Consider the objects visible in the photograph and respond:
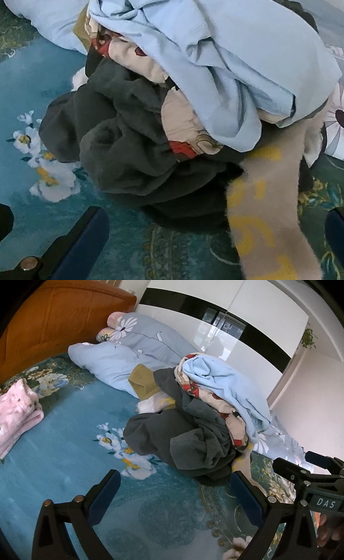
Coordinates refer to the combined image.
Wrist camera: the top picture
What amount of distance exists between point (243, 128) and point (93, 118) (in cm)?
16.9

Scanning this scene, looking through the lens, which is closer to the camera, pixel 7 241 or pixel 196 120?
pixel 196 120

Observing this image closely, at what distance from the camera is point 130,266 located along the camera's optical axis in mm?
277

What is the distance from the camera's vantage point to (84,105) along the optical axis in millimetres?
291

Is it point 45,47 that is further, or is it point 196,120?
point 45,47

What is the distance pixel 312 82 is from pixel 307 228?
0.22 m

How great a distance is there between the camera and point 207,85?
0.686ft

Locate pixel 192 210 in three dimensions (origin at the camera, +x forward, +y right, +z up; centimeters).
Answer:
(28.9, 2.2, -8.2)

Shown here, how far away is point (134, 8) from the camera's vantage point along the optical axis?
228 mm

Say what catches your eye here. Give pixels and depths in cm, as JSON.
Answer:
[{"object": "light blue garment", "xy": [217, 57], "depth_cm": 20.9}, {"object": "dark grey garment", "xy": [126, 140], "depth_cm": 24.3}]

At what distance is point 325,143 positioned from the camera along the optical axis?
387 mm

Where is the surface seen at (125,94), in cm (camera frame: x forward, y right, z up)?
(23.9, -4.6, 4.3)

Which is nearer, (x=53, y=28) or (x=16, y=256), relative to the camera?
(x=16, y=256)

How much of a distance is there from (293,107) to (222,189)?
0.13m

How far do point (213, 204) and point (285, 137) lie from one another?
0.11 meters

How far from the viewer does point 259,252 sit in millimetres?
243

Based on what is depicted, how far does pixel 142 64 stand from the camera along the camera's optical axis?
9.19 inches

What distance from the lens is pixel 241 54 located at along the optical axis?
0.667 feet
